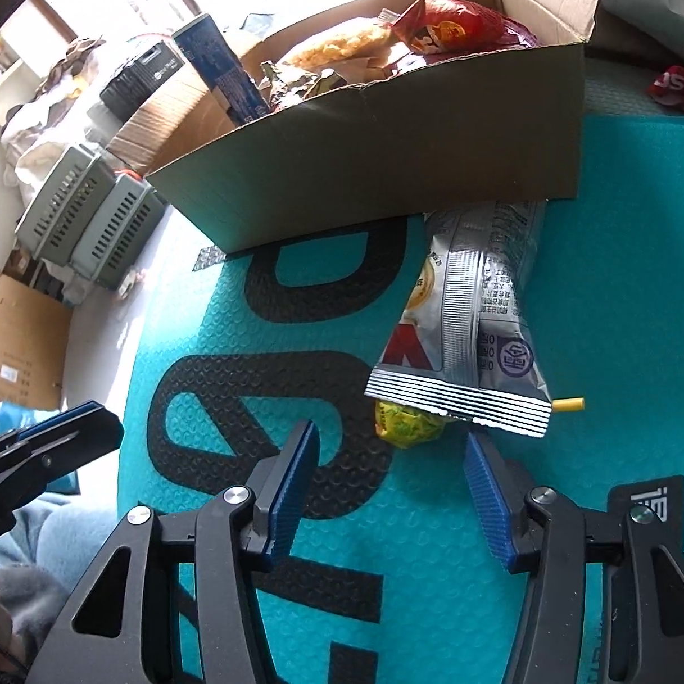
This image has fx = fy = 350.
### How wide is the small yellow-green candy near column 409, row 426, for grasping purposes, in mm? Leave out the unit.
24

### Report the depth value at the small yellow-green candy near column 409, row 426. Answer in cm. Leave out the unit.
11.8

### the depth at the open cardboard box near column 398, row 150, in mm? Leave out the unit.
131

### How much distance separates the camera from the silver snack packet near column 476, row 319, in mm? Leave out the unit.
102

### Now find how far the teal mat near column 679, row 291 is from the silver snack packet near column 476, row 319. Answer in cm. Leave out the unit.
11.0

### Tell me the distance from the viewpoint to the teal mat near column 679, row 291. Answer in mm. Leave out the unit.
118

